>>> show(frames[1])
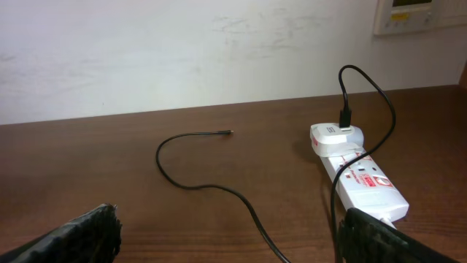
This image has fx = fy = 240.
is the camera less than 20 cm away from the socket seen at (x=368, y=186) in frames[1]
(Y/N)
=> N
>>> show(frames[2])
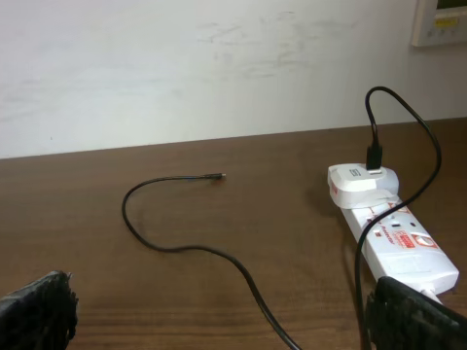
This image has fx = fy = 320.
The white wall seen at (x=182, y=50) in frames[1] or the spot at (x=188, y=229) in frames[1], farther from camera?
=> the white wall seen at (x=182, y=50) in frames[1]
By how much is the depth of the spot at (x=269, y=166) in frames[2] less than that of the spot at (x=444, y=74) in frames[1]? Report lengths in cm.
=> 8.0 cm
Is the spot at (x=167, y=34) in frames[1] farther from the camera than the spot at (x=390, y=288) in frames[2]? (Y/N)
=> Y
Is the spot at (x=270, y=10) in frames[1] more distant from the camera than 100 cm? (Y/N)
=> N
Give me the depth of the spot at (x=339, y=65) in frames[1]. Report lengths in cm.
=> around 57.9 cm
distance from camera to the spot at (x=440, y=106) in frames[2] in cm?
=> around 61.1 cm
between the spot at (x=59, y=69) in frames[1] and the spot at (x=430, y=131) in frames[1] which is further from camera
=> the spot at (x=59, y=69) in frames[1]
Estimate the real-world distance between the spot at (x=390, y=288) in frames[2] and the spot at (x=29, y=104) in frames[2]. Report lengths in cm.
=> around 67.4 cm
